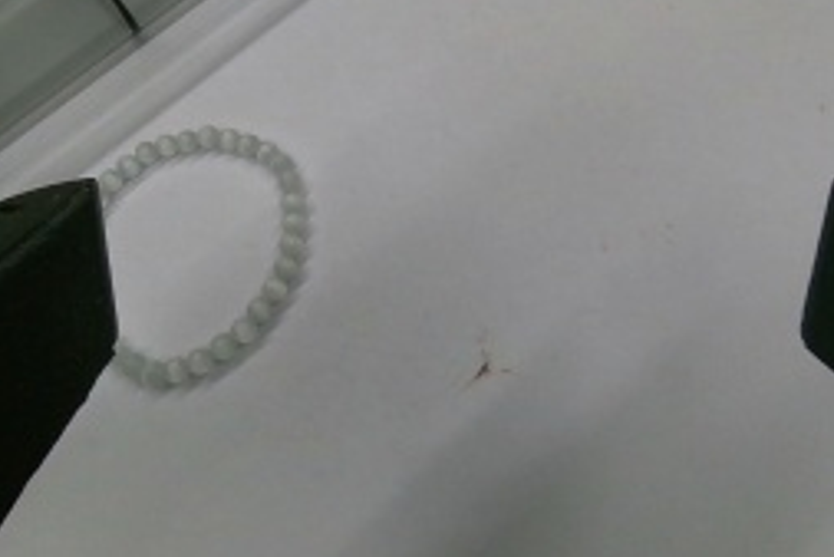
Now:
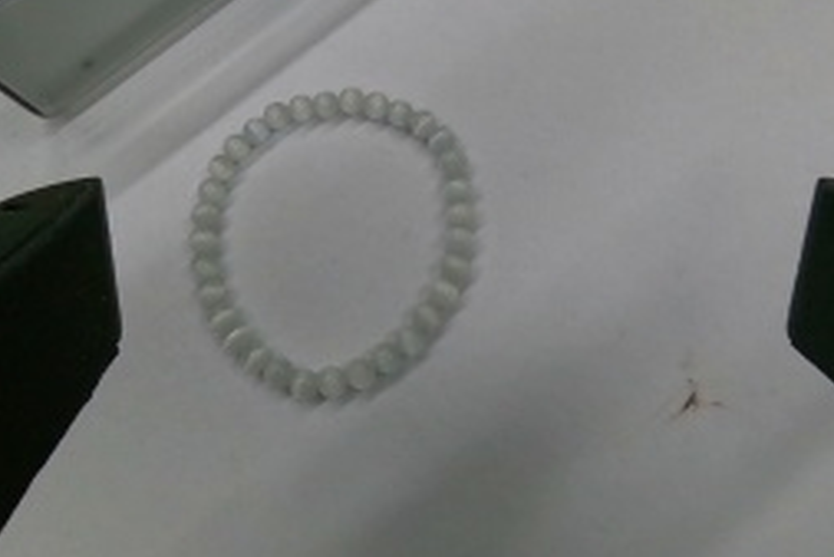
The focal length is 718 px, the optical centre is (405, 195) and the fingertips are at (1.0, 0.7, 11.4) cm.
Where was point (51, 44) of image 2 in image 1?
out of view
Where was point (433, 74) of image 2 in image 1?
[279, 111]
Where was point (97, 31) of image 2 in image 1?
[0, 91]
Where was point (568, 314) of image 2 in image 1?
[382, 302]
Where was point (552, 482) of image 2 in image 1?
[362, 446]
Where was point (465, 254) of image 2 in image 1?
[297, 257]
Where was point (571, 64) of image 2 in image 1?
[395, 96]
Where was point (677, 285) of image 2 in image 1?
[478, 273]
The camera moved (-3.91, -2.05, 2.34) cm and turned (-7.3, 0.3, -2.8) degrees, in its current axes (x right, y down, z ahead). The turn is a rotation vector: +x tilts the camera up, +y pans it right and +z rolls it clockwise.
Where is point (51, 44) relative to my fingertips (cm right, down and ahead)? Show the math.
Same point in image 1: out of view, so can't triangulate
Depth ~ 14.5 cm
Right of the camera = (x - centre x) * depth / focal length = (51 - 405) * 14.5 / 718 = -7.1 cm
Down from the camera = (y - centre y) * depth / focal length = (44 - 195) * 14.5 / 718 = -3.0 cm
Offset = (right, down, depth) - fingertips = (-7.1, -3.0, 14.5) - (1.0, 0.7, 11.4) = (-8.1, -3.7, 3.1) cm
Between the fingers? no
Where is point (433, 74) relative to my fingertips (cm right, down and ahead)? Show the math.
Same point in image 1: (279, 111)
Lens distortion: small
With the camera's turn undone = (279, 111) rotated by (7.3, -0.3, 2.8) degrees = (279, 10)
Shift in x = 279 - 433 = -154 px
Pixels from centre = 279 - 405 = -126 px
Depth = (focal length * move right - pixels from centre * move ahead) / shift = (718 * (-3.91) - (-126) * 2.34) / (-154) = (-2807.38 - (-294.84)) / (-154) = -2512.54 / (-154) = 16.3 cm
Right of the camera = (x - centre x) * depth / focal length = (433 - 405) * 16.3 / 718 = 0.6 cm
Down from the camera = (y - centre y) * depth / focal length = (74 - 195) * 16.3 / 718 = -2.7 cm
Offset = (right, down, depth) - fingertips = (0.6, -2.7, 16.3) - (1.0, 0.7, 11.4) = (-0.4, -3.4, 4.9) cm
Between the fingers? no
